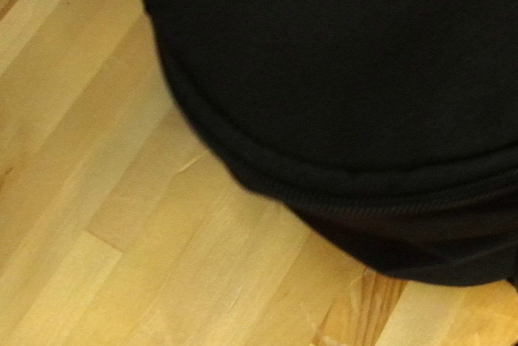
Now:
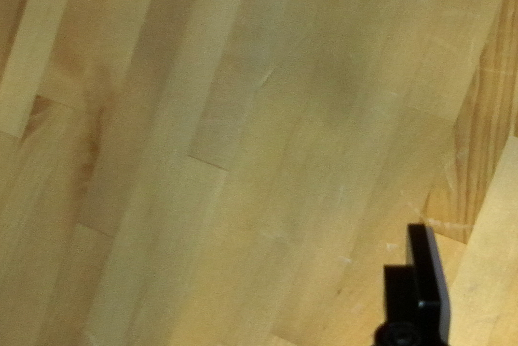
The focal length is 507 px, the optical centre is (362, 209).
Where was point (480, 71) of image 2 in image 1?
hidden
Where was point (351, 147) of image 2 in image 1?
[258, 248]
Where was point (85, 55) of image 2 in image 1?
[11, 114]
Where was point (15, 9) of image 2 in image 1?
out of view
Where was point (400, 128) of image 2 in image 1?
[311, 237]
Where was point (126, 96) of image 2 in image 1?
[39, 160]
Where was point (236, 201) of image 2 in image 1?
[122, 286]
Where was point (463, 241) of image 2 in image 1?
out of view
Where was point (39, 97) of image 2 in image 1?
out of view
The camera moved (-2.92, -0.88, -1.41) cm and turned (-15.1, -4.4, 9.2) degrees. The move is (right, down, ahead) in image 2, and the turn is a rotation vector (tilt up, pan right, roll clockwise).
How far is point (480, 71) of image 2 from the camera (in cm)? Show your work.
In image 1: hidden, so can't triangulate
Depth: about 26.4 cm
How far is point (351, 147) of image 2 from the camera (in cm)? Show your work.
In image 1: (258, 248)
Lens distortion: small
Corrected for the turn = (258, 248) rotated by (15.1, 4.4, -9.2) degrees = (294, 127)
Disparity in x = 294 - 351 = -57 px
Pixels from centre = 294 - 362 = -68 px
Depth = (focal length * move right - pixels from centre * move ahead) / disparity = (507 * (-2.92) - (-68) * (-1.41)) / (-57) = (-1480.44 - 95.88) / (-57) = -1576.32 / (-57) = 27.7 cm
